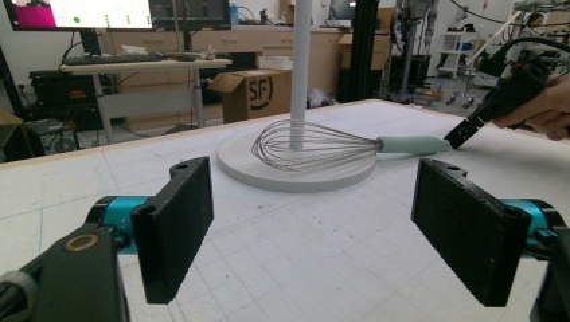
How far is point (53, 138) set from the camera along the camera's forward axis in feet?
4.607

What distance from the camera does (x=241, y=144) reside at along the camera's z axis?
16.01 inches

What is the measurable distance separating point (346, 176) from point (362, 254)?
0.109 meters

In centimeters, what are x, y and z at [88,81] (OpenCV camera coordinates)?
(-137.4, -55.6, 201.7)

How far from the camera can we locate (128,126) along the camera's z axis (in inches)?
95.99

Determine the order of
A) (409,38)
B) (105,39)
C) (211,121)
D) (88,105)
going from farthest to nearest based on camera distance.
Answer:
1. (409,38)
2. (211,121)
3. (88,105)
4. (105,39)

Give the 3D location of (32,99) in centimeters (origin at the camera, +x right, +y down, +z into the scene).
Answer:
(-180.2, -43.6, 206.6)

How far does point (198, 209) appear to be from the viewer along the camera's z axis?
0.093 metres

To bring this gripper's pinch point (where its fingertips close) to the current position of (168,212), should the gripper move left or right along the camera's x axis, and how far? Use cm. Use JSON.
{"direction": "left", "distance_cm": 3.9}

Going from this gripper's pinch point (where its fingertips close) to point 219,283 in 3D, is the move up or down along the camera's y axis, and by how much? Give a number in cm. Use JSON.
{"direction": "down", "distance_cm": 7.5}

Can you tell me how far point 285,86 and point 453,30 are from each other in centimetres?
407.3

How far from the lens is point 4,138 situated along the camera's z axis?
1.249m

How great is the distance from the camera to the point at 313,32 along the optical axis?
3.019m

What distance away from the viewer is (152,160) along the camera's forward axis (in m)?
0.376

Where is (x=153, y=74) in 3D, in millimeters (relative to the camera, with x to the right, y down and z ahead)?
(-1008, -664, 2229)

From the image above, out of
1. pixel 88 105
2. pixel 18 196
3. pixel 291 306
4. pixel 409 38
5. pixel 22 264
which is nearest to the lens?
pixel 291 306

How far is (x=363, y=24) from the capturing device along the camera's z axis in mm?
1684

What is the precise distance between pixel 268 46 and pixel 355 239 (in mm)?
2844

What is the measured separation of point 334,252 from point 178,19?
6.215ft

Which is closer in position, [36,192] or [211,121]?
[36,192]

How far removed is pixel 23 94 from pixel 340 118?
250.6 cm

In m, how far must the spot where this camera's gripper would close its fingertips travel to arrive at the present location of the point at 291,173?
0.209

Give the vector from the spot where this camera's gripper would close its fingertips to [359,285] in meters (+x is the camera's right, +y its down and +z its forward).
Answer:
(0.040, 0.076, 0.082)

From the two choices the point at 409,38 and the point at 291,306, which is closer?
the point at 291,306

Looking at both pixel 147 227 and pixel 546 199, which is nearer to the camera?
pixel 147 227

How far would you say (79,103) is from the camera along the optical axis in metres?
2.039

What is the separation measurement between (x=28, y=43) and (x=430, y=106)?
3.739 meters
